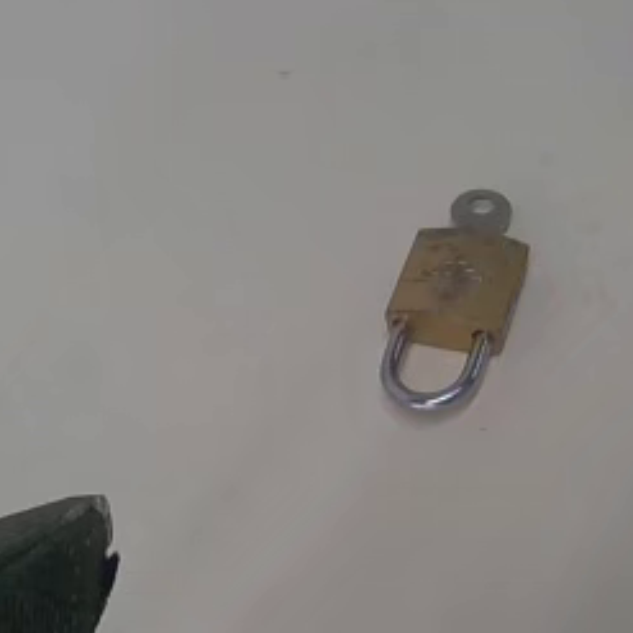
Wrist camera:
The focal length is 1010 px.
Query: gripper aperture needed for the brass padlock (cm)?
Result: around 2.4 cm
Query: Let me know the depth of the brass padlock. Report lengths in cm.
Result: around 19.8 cm
